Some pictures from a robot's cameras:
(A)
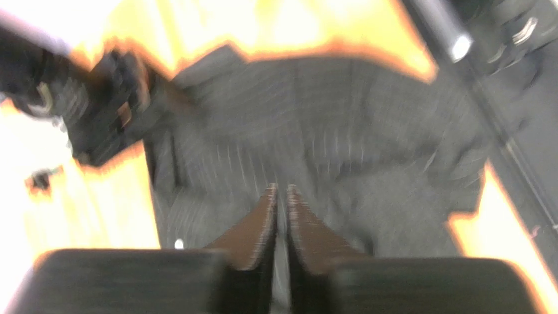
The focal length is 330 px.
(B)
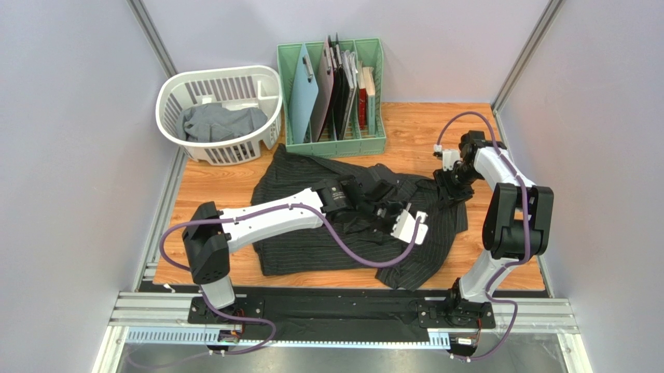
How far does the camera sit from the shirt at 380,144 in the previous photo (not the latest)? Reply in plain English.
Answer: From where the picture was taken, the shirt at 380,144 in the previous photo (not the latest) is about 0.313 metres away.
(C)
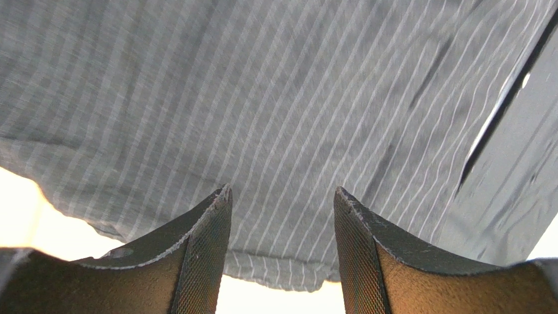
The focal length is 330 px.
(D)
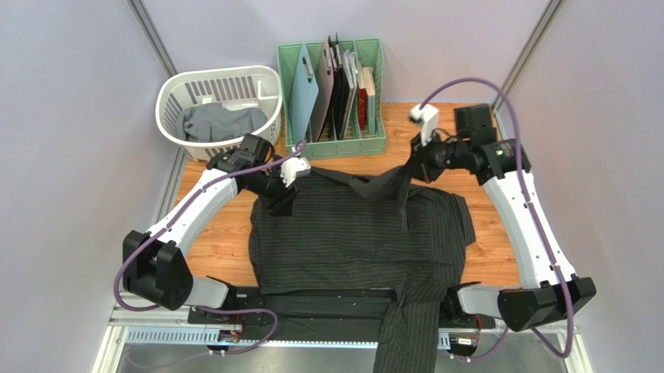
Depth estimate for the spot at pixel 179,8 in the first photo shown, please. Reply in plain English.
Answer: The estimated depth of the spot at pixel 179,8 in the first photo shown from the camera is 0.428 metres.
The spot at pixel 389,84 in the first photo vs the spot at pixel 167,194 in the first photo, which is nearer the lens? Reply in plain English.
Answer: Between the spot at pixel 389,84 in the first photo and the spot at pixel 167,194 in the first photo, the lens is nearest to the spot at pixel 389,84 in the first photo.
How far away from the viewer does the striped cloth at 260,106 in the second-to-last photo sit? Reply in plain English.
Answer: The z-distance from the camera to the striped cloth at 260,106 in the second-to-last photo is 0.262 metres.
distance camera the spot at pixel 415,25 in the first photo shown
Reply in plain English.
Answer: The camera is separated from the spot at pixel 415,25 in the first photo shown by 0.299 metres.
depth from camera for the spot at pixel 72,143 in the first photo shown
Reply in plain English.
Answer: The spot at pixel 72,143 in the first photo shown lies at roughly 0.268 metres from the camera.
